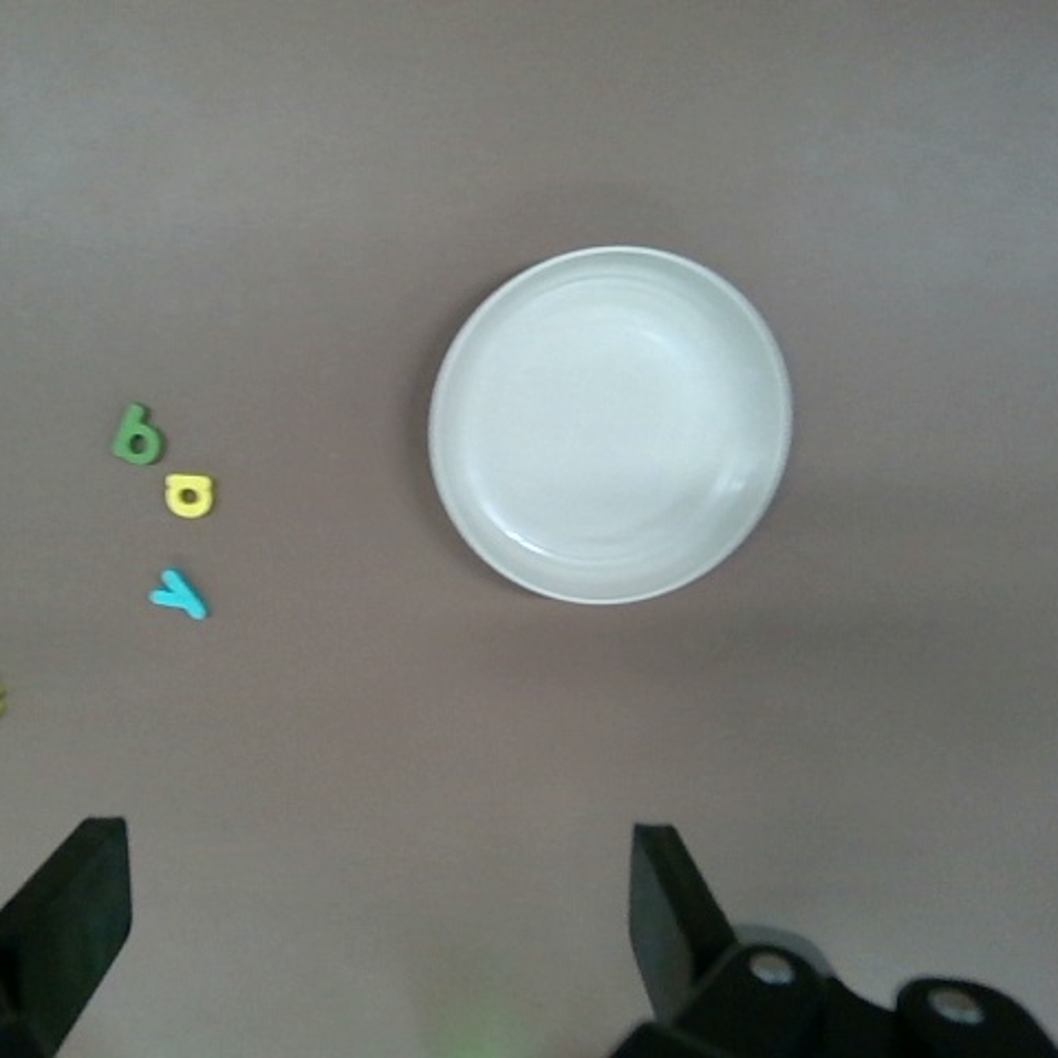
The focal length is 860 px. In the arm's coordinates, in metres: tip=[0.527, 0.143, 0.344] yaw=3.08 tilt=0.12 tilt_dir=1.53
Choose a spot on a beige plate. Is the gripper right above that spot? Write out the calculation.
Beige plate: pixel (613, 426)
Where the gripper would land: (418, 494)
Error right in the picture ≈ 0.113 m
Error up in the picture ≈ 0.039 m
Picture right, in the arm's axes = (cos(yaw), sin(yaw)) = (cos(3.08), sin(3.08)) = (-0.998, 0.062)
Picture up, in the arm's axes = (-sin(yaw), cos(yaw)) = (-0.062, -0.998)
Move = error right * picture right + error up * picture up = 0.113 * (-0.998, 0.062) + 0.039 * (-0.062, -0.998) = (-0.115, -0.032) m
Goal = tip + move = (0.527, 0.143) + (-0.115, -0.032) = (0.412, 0.111) m
Distance to move = sqrt((-0.115)^2 + (-0.032)^2) = 0.119 m
Lined up (within 0.02 m)? 0.119 >= 0.02, so no
